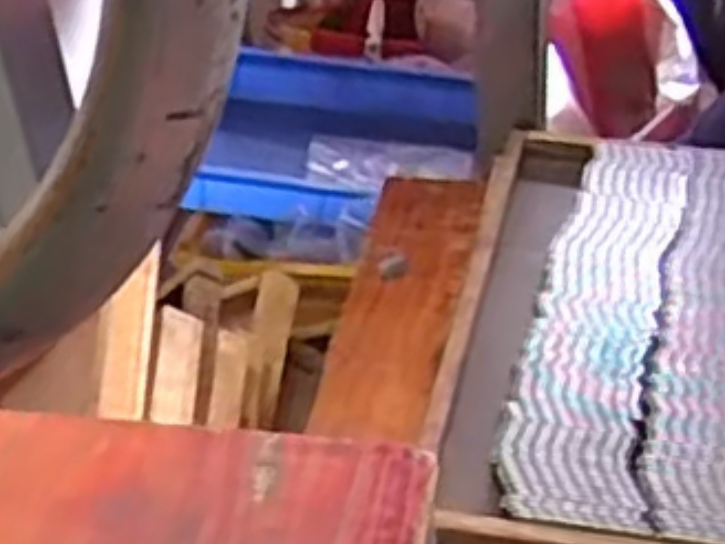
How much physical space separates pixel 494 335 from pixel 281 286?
176 millimetres

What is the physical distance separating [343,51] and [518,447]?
3.310 ft

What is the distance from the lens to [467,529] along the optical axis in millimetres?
697

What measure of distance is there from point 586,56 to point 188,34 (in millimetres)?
1135

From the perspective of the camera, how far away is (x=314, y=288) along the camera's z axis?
1260mm

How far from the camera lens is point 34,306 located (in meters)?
0.328

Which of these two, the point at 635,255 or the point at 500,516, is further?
the point at 635,255

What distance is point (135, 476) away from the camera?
525mm

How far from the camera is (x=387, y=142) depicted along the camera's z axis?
1.438 m

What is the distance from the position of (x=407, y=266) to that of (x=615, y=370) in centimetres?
23.3

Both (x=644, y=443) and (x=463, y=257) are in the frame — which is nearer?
(x=644, y=443)

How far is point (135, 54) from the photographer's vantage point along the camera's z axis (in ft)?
0.893

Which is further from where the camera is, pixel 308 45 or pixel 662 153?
pixel 308 45

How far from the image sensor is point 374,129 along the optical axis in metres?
1.522

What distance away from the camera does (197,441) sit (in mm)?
536

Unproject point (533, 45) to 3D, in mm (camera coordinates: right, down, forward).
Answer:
(132, -175, 966)

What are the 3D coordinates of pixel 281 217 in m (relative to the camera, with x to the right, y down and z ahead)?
(-0.083, -0.056, 1.324)

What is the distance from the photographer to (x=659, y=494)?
0.693 meters

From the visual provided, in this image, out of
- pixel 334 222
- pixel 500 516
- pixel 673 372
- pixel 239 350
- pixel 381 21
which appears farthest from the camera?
pixel 381 21

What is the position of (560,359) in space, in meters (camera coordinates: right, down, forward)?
(0.123, 0.054, 0.780)

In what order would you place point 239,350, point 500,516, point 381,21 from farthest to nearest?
point 381,21
point 239,350
point 500,516

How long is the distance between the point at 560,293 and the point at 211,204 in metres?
0.601

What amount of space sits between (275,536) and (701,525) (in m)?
0.285
